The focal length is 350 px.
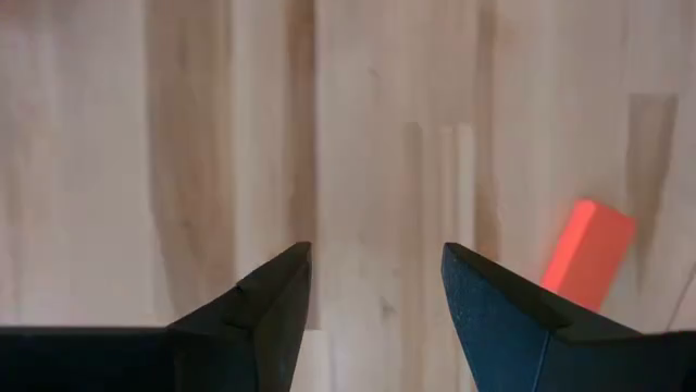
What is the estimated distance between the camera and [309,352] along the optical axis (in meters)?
0.20

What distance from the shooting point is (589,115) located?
20.7cm

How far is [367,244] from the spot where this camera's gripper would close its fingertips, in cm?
8.8

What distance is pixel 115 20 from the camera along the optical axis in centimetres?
17.9

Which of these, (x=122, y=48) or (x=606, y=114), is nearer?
(x=122, y=48)

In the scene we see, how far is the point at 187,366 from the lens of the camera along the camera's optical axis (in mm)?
38

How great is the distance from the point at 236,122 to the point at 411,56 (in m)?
0.10

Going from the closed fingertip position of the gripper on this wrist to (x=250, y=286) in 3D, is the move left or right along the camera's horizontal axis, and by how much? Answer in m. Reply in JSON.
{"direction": "left", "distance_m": 0.031}

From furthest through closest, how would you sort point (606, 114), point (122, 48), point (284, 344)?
point (606, 114) > point (122, 48) > point (284, 344)

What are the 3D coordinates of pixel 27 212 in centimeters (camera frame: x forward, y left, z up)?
(17.9, 16.5, -0.7)

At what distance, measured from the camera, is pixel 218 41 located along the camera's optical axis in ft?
0.60

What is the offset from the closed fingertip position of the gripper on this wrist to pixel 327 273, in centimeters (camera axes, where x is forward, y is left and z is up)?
(8.6, 2.3, -2.2)

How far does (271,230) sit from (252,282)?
0.383ft

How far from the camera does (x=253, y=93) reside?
188 millimetres

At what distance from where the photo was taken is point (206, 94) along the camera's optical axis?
0.18 metres

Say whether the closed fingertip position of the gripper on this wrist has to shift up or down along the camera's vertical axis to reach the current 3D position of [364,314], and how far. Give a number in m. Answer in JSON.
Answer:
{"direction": "down", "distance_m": 0.046}

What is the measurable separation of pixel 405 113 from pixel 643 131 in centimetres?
14.7

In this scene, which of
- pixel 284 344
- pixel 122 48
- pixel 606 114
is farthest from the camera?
pixel 606 114

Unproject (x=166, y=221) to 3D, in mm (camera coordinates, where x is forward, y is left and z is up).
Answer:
(186, 97, -12)

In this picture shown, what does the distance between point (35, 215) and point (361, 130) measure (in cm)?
17.5

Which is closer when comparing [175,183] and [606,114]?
[175,183]

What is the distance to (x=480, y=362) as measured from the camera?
0.270ft

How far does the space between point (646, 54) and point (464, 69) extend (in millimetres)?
114

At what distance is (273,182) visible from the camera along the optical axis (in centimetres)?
19.1

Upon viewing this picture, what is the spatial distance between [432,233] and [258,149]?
107 mm

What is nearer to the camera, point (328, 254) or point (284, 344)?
point (284, 344)

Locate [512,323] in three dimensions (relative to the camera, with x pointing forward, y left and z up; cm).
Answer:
(6.9, -3.2, -2.5)
